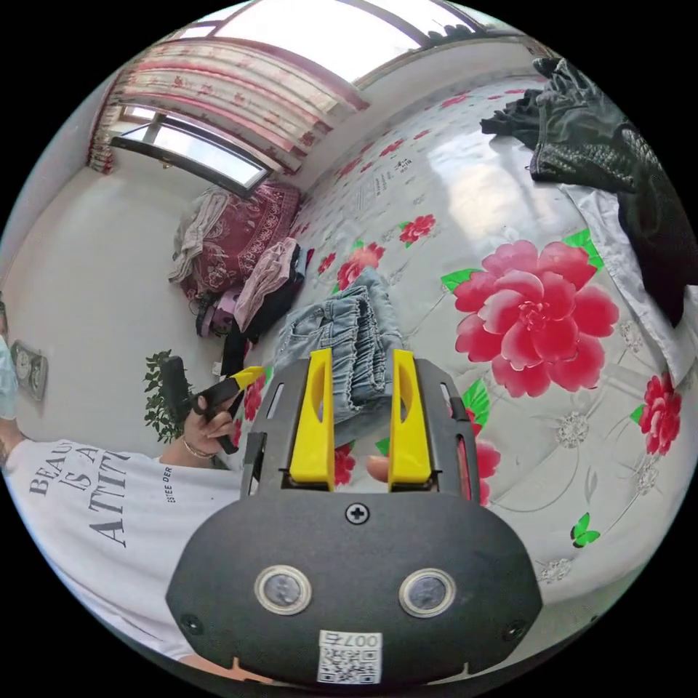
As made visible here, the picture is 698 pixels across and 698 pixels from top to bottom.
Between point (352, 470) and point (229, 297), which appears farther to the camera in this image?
point (229, 297)

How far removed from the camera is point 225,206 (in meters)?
1.154

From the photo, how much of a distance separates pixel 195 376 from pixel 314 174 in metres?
2.015

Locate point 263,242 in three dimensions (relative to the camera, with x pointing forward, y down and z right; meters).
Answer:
(1.304, -0.849, -0.617)

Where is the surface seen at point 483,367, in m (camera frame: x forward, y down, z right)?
(0.227, 0.013, 0.174)

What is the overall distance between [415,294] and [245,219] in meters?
1.591

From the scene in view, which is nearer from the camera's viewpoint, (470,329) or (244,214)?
(470,329)

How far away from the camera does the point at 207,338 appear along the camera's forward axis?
1.443 meters

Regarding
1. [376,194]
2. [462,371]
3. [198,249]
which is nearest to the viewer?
[462,371]

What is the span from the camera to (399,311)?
0.368m

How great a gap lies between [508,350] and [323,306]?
319mm

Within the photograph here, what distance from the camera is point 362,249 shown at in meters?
0.551

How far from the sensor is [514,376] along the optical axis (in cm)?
19.4

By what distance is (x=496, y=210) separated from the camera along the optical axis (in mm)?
262

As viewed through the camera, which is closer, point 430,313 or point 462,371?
point 462,371

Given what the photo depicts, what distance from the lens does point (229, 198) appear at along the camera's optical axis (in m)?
1.171

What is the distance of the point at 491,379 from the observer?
21.5 cm

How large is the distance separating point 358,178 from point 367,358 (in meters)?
1.098

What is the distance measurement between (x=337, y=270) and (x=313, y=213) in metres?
0.908

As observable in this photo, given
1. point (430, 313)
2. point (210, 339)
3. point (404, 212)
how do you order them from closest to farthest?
point (430, 313) < point (404, 212) < point (210, 339)

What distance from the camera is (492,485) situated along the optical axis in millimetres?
169

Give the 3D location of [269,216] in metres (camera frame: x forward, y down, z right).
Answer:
(1.360, -1.143, -0.629)

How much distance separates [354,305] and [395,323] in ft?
0.257
